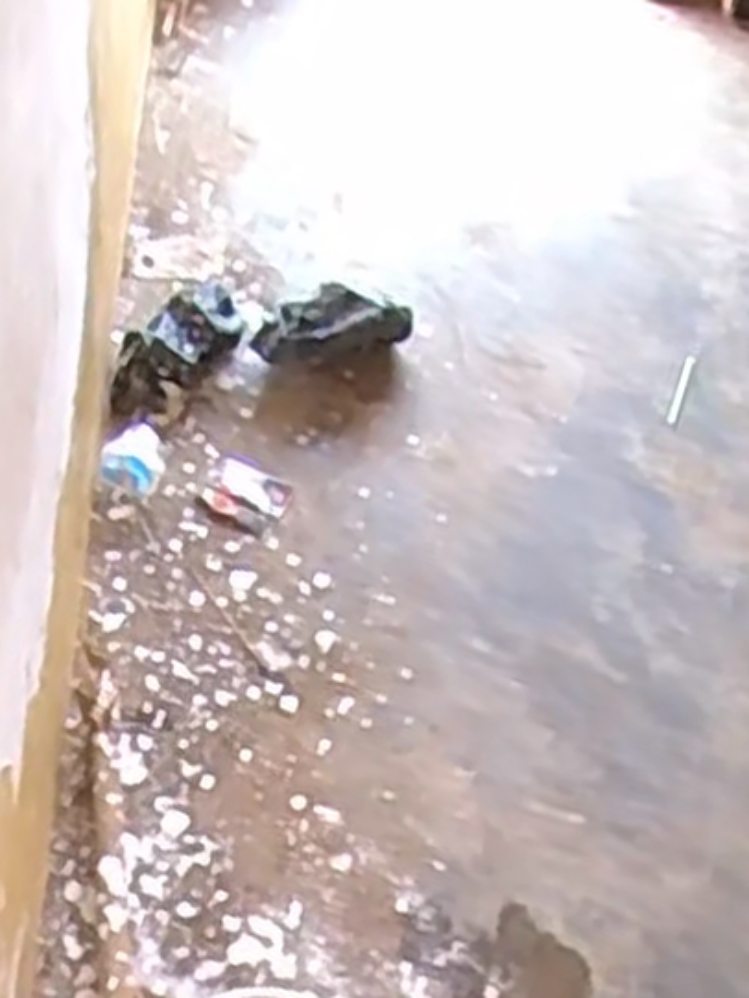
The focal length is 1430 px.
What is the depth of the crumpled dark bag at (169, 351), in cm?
184.1
